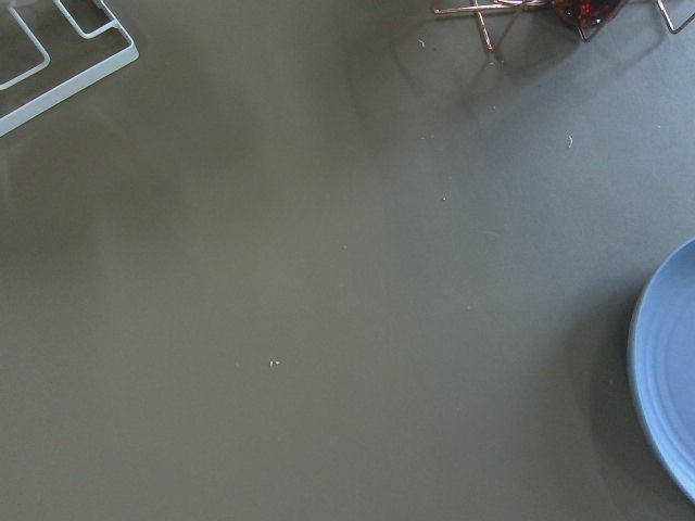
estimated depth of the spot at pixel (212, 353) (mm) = 337
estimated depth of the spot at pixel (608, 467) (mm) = 347
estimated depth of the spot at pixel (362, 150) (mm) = 387
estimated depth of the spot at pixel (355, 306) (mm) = 356
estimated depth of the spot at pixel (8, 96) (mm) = 366
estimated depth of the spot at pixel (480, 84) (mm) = 415
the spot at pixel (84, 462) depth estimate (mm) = 312
